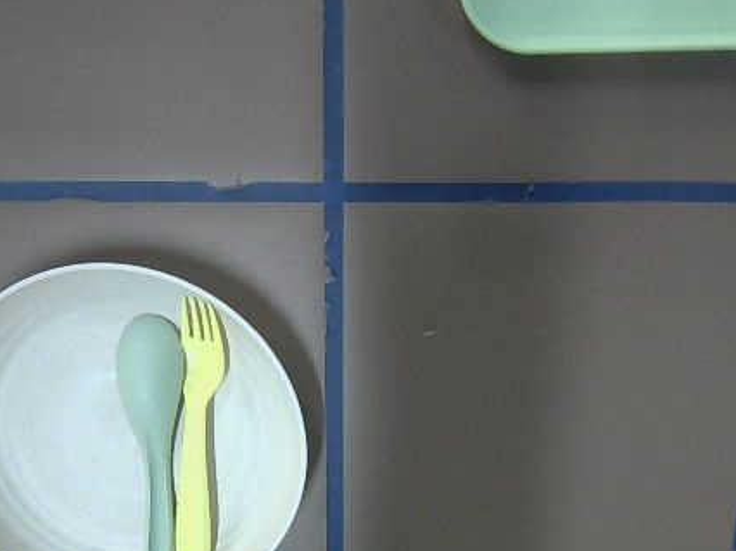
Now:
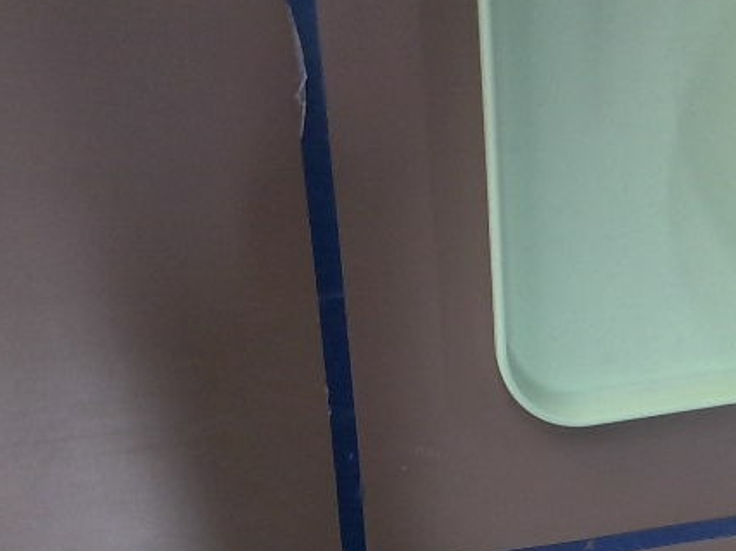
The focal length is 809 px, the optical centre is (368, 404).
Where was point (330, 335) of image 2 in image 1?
out of view
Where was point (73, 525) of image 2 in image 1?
[117, 101]
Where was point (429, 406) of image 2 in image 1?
[403, 33]
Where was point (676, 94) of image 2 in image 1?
out of view
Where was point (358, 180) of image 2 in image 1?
out of view
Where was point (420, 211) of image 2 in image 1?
out of view
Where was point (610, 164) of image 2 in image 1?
out of view
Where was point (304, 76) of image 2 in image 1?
out of view
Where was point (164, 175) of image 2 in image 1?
out of view
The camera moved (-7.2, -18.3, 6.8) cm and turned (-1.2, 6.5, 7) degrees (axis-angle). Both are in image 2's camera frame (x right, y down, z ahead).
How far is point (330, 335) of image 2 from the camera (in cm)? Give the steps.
In image 1: out of view, so can't triangulate
Estimated depth ≈ 29.6 cm
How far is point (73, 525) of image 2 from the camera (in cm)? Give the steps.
In image 1: (117, 101)
Lens distortion: small
Corrected for the turn = (117, 101) rotated by (1.2, -6.5, -7) degrees = (-29, 108)
Disparity in y = 108 - 525 = -417 px
Pixels from centre = 108 - 404 = -296 px
Depth = (focal length * move down - pixels from centre * move ahead) / disparity = (809 * (-18.3) - (-296) * 6.8) / (-417) = (-14804.7 - (-2012.8)) / (-417) = -12791.9 / (-417) = 30.7 cm
